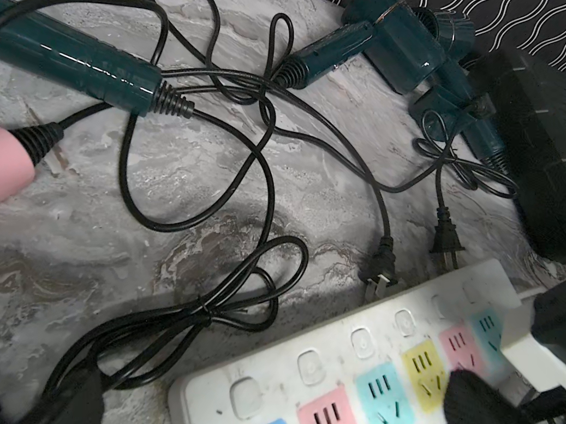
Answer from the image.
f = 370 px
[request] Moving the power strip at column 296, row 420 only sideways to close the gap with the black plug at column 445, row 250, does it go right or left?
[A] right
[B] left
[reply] A
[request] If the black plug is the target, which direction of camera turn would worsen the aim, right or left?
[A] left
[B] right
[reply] A
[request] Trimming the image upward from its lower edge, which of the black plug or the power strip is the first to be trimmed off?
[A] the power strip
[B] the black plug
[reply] A
